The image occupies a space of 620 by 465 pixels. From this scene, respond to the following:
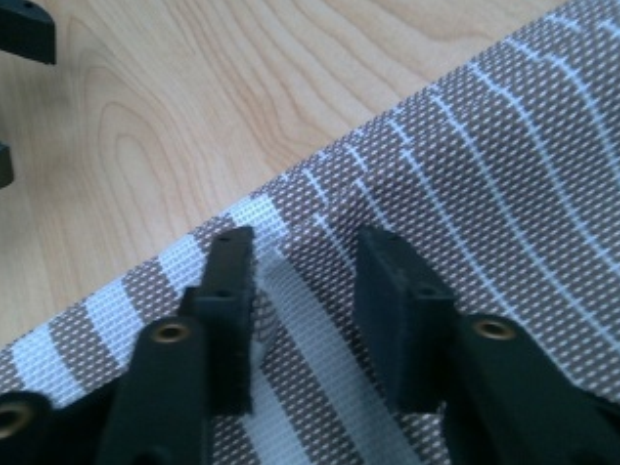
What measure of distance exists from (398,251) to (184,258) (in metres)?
0.047

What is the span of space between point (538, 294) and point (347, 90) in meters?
0.094

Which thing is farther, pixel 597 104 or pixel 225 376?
pixel 597 104

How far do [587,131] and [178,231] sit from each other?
0.120m

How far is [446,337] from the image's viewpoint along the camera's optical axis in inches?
2.79

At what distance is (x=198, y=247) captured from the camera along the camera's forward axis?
0.097m

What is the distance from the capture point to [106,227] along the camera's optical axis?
0.497 ft

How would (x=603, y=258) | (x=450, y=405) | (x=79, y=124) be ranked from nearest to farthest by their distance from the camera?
(x=450, y=405) → (x=603, y=258) → (x=79, y=124)

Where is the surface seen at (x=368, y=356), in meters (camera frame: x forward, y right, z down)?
(0.095, 0.013, 0.027)

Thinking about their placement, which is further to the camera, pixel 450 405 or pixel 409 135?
pixel 409 135

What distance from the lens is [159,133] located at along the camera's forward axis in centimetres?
16.5

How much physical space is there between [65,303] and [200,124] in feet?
0.272

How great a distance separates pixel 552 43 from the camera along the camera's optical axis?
4.34 inches

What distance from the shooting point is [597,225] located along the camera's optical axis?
0.100 m

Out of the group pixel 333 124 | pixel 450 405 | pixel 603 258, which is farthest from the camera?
pixel 333 124

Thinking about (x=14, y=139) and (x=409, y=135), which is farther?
(x=14, y=139)

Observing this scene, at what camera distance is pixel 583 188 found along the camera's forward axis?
0.366ft

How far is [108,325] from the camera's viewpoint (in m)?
0.097

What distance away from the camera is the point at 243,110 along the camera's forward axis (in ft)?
0.527

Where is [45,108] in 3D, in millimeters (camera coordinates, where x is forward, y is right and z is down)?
(187, -124, -58)

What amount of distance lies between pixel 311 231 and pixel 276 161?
2.25 inches

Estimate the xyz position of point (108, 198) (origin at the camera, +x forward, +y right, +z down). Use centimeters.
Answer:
(15.7, -7.8, -1.3)

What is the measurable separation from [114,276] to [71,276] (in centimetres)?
1.9
